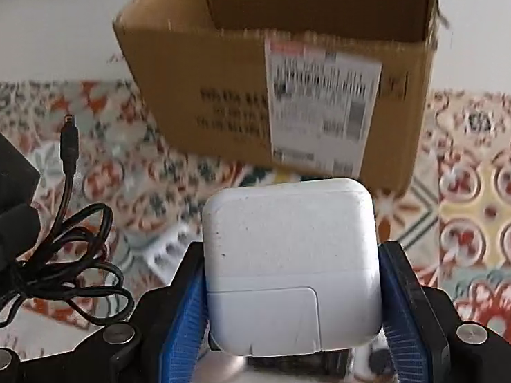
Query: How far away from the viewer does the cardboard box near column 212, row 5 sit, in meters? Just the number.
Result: 0.442
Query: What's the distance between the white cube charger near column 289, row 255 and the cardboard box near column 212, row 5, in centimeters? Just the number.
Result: 39.5
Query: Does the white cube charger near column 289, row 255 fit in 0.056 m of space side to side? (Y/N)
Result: Y
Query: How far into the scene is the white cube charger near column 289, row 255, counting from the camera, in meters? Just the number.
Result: 0.100
